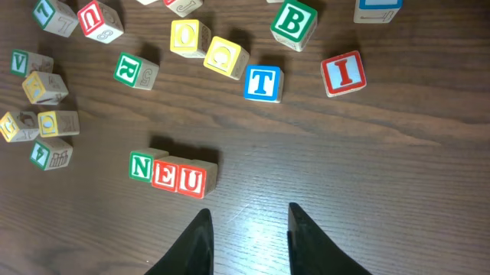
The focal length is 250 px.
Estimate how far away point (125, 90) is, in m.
0.298
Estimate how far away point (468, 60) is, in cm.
19.9
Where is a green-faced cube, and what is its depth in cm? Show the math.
Position in the image: (136, 72)
Edges: (131, 87), (140, 58)
Size in pixels = √((140 − 131)² + (87 − 58)²) = 30 px
Physical size ≈ 3.1 cm
Depth = focal length × physical size / size in pixels = 250 × 3.1 / 30 = 25.8 cm
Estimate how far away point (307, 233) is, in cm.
7.0
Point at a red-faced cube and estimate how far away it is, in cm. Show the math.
Position in the image: (197, 176)
Edges: (195, 197), (200, 160)
Size in pixels = √((200 − 195)² + (197 − 160)²) = 37 px
Physical size ≈ 3.7 cm
Depth = focal length × physical size / size in pixels = 250 × 3.7 / 37 = 25.0 cm
